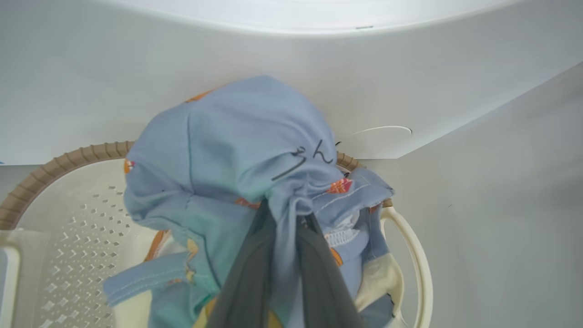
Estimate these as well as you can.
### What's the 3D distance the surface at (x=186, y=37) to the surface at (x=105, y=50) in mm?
46

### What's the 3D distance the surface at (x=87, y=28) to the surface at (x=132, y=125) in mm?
109

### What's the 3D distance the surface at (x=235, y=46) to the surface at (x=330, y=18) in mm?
60

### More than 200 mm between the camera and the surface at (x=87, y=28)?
No

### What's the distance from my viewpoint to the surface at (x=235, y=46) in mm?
139

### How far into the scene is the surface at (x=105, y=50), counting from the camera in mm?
123

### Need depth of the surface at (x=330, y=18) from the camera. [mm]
132

